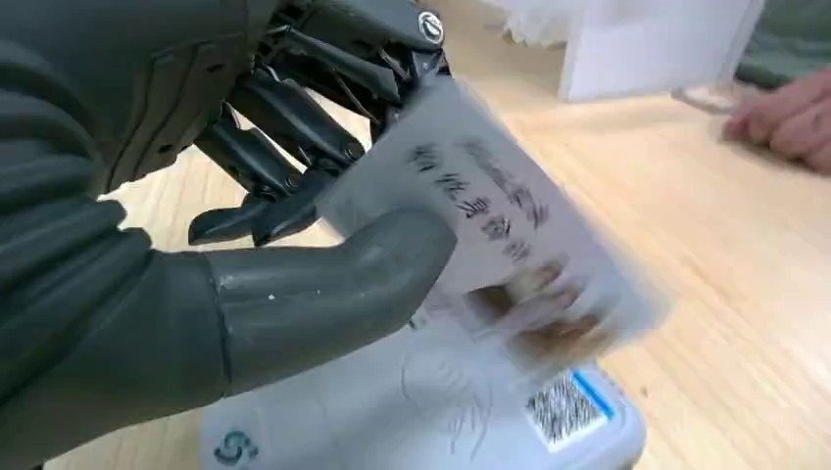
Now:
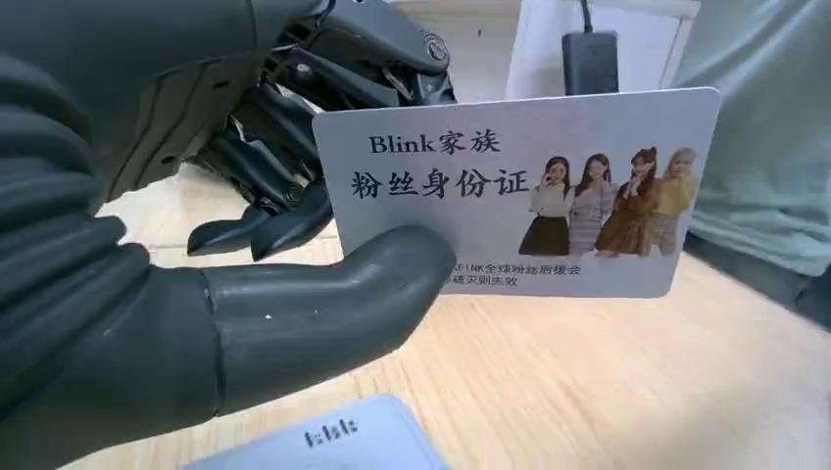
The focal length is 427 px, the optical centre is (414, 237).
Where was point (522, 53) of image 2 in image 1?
out of view
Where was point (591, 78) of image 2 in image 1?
out of view
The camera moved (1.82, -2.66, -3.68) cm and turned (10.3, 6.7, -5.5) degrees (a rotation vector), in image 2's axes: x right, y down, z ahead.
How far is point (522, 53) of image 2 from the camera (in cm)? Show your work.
Same point in image 1: out of view, so can't triangulate
Depth by eye ≈ 38.4 cm
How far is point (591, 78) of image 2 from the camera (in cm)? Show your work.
Same point in image 1: out of view, so can't triangulate
Depth by eye ≈ 35.9 cm
